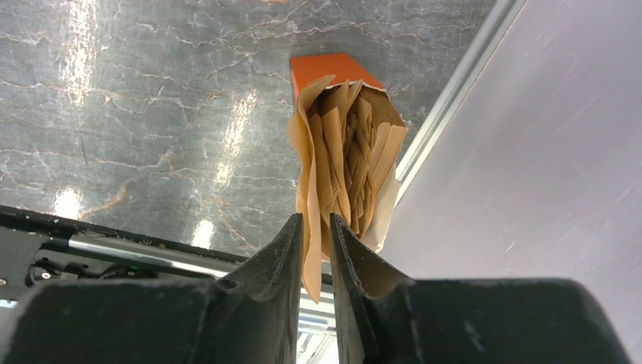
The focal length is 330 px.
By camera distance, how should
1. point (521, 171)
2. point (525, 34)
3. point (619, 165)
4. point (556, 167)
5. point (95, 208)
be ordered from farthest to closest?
1. point (95, 208)
2. point (525, 34)
3. point (521, 171)
4. point (556, 167)
5. point (619, 165)

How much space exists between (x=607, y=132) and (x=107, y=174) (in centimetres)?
44.6

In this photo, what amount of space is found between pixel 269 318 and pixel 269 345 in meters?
0.01

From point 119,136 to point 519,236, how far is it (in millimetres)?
384

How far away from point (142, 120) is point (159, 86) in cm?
4.0

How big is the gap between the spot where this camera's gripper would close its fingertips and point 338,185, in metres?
0.05

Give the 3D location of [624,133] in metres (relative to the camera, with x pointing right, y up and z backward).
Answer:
(0.214, 0.035, -0.227)

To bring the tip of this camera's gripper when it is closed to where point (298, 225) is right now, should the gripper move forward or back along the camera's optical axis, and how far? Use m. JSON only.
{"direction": "back", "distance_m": 0.024}

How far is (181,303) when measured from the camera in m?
0.03

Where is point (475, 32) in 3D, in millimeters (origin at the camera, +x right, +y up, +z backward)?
(153, 148, -319)

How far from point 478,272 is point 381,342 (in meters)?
0.31

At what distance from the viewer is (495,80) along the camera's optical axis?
342mm

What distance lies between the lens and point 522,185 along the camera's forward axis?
0.29 meters

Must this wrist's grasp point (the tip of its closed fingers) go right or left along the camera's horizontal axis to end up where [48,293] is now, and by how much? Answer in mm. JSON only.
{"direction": "left", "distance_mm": 26}

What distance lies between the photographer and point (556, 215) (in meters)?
0.26

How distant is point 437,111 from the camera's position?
0.36 meters

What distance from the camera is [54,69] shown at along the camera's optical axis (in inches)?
11.15

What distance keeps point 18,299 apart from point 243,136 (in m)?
0.35

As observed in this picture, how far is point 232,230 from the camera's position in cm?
39.7

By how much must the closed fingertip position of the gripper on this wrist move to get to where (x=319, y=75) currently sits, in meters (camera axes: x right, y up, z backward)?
(0.002, 0.097, -0.091)

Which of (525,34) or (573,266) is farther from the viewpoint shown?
(525,34)

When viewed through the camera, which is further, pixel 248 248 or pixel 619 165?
pixel 248 248

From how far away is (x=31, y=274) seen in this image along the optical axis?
0.38 metres

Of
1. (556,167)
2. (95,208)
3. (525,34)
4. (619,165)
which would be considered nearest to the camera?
(619,165)

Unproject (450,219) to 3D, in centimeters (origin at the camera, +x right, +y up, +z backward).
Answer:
(14.6, -4.1, -36.3)

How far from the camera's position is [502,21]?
32.2 centimetres

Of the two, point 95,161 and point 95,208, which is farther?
point 95,208
